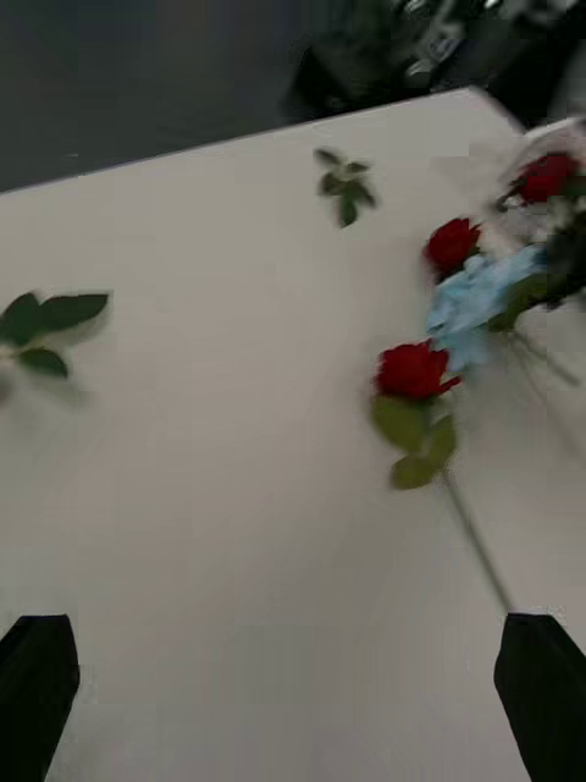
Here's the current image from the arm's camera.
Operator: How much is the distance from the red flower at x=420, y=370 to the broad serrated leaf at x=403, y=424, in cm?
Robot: ~6 centimetres
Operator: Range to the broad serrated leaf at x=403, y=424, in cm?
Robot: ~51 centimetres
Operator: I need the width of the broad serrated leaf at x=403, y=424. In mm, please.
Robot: ~63 millimetres
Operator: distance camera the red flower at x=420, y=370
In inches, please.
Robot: ~19 inches
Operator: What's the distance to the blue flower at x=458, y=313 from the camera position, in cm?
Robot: ~56 centimetres
